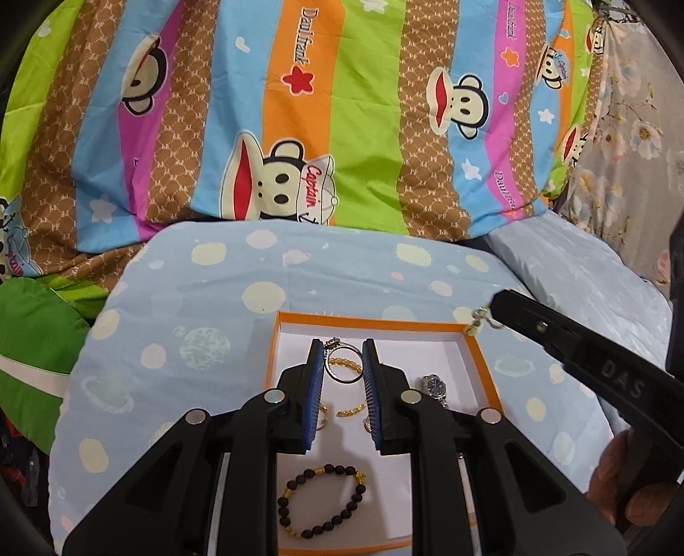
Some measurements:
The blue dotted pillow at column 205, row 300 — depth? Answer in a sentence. That's 26.8 cm.
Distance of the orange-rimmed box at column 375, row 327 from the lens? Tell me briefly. Estimated at 26.0 cm.
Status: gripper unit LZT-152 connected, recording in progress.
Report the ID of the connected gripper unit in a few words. LZT-152
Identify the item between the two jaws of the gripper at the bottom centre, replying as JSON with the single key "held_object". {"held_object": "ring"}
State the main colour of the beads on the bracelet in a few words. Black
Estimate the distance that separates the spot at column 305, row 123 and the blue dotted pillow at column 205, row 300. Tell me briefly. Just about 35.6 cm.
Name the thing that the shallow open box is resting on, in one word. pillow
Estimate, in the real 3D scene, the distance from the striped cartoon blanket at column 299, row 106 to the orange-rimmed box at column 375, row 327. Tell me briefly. Straight line: 41.0 cm.
